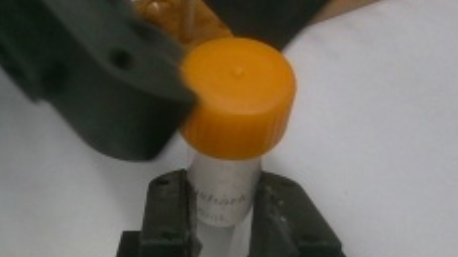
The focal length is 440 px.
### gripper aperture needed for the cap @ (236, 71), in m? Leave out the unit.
0.018

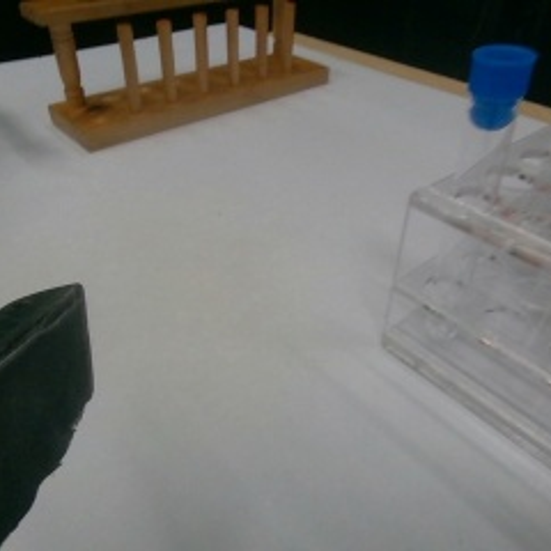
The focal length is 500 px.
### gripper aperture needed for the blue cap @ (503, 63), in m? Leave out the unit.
0.015

